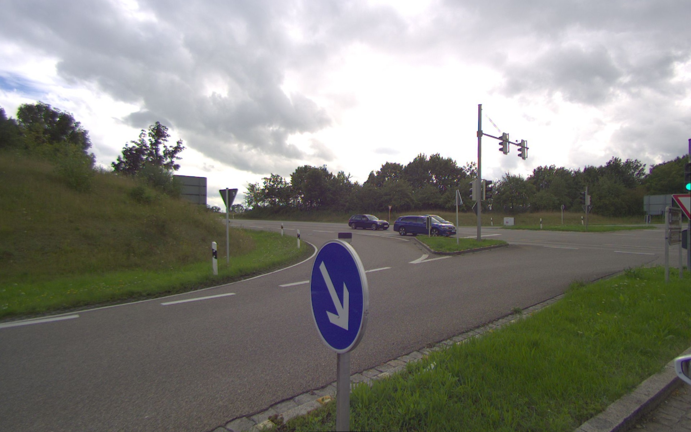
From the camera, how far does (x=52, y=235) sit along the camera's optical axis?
11326 mm

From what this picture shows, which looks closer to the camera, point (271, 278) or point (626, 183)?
point (271, 278)

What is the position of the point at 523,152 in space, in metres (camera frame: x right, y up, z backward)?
(12.27, 4.47, -24.77)

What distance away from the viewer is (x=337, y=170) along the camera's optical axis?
7774cm

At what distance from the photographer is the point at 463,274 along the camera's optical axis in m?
9.91

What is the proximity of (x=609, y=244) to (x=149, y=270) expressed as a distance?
20773 mm

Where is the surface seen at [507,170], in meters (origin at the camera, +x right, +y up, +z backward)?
(24.77, 7.16, -54.92)

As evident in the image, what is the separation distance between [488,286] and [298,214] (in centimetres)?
6634

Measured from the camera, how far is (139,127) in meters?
29.7

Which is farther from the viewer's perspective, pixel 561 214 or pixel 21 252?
pixel 561 214

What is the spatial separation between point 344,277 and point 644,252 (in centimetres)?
1377

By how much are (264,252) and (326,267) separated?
17.0 feet

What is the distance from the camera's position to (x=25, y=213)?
11.7 m

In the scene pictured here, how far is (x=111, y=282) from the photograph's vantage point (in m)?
9.20

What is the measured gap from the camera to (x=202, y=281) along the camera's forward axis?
31.6ft

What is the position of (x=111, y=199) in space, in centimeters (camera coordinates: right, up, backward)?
(-1018, 76, -1521)

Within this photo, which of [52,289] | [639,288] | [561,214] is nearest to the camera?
[639,288]

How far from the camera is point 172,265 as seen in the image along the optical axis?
12732mm

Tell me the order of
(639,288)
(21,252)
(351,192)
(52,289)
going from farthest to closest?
1. (351,192)
2. (21,252)
3. (52,289)
4. (639,288)

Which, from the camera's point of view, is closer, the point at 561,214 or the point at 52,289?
the point at 52,289

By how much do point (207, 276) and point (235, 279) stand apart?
0.74m

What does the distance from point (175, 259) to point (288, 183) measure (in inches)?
2658

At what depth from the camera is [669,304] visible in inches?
219
